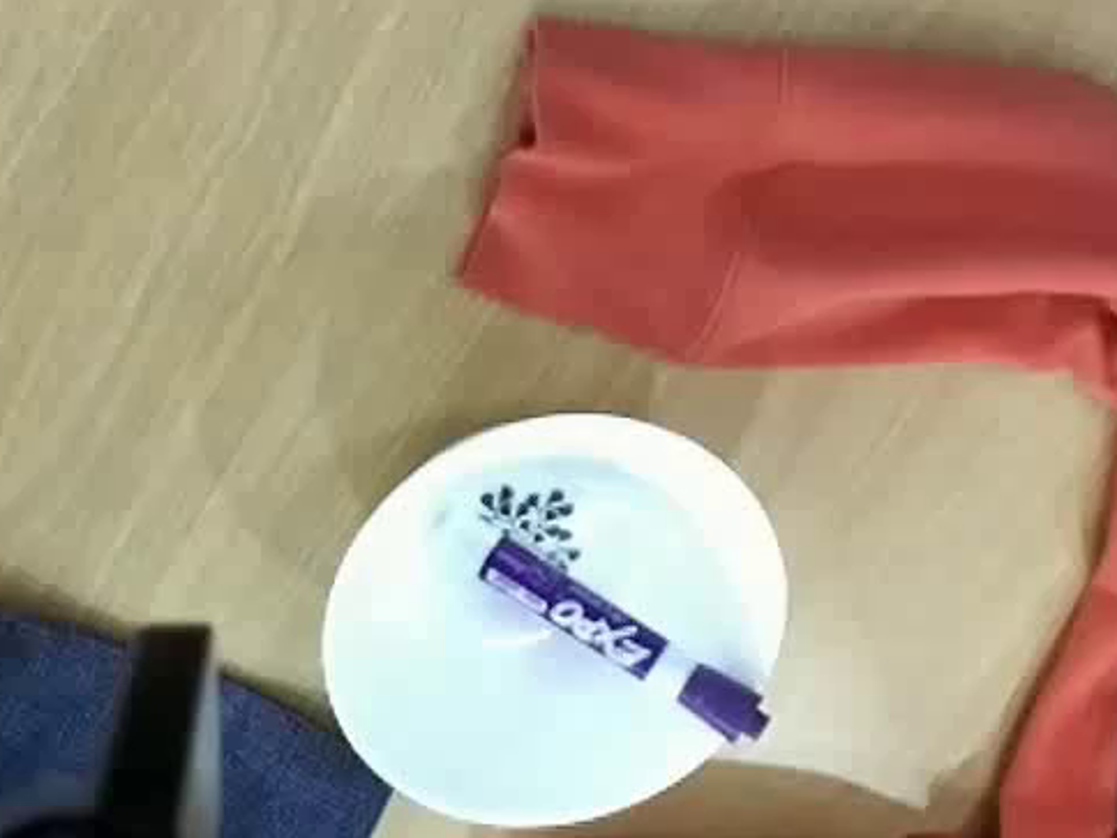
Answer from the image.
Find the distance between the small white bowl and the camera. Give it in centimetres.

57.6 centimetres.

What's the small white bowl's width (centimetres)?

15.2 centimetres.

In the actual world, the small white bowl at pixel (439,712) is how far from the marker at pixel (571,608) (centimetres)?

5.9 centimetres.

